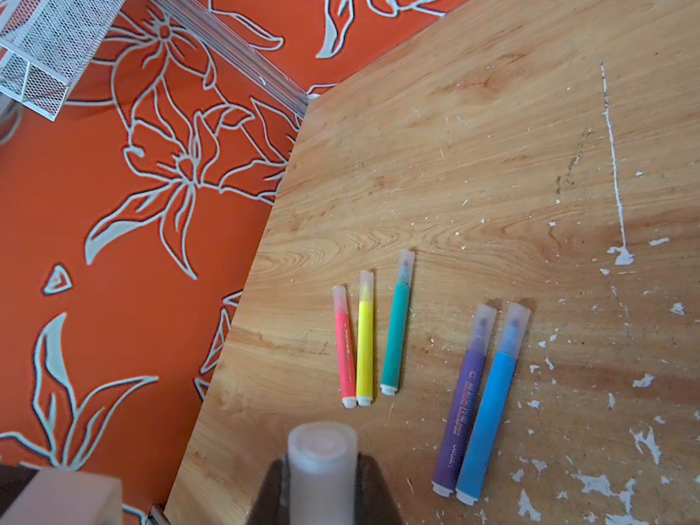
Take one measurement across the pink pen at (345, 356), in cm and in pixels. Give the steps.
True size ≈ 13.5 cm
Edges: (339, 285), (350, 407)
Size in the image = √((350 − 339)² + (407 − 285)²) = 122 px
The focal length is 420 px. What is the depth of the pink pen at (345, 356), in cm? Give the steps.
Distance = focal length × true size / size in the image = 420 × 13.5 / 122 = 46.5 cm
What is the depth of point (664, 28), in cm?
32.4
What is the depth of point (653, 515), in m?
0.22
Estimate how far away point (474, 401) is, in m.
0.31
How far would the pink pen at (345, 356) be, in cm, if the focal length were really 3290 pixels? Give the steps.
Distance = focal length × true size / size in the image = 3290 × 13.5 / 122 = 364.1 cm
